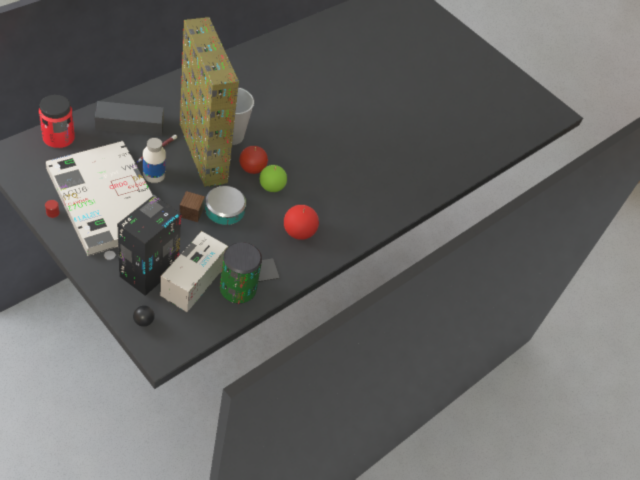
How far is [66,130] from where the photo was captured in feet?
5.880

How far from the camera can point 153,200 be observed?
1564mm

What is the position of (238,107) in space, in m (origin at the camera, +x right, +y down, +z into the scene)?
(-0.186, -0.302, 1.908)

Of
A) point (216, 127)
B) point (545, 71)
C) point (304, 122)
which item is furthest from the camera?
point (545, 71)

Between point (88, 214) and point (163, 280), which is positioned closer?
point (163, 280)

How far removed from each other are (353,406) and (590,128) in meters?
2.172

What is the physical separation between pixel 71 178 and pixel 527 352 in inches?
63.98

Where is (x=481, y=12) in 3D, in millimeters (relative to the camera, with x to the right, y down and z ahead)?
(743, -1047, 3855)

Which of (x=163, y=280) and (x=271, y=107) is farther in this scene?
(x=271, y=107)

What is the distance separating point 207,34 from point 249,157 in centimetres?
28.5

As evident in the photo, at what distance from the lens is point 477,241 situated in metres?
1.523

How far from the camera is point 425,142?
2.025 m

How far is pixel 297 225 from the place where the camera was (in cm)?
172.9

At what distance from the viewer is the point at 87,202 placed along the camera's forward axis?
171.7 centimetres

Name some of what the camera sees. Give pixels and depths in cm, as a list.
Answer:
- book [98, 192]: 173.8 cm
- bottle [154, 161]: 175.8 cm

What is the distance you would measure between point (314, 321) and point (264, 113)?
2.907 feet

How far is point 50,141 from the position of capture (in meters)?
1.806

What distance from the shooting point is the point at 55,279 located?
258.4 cm
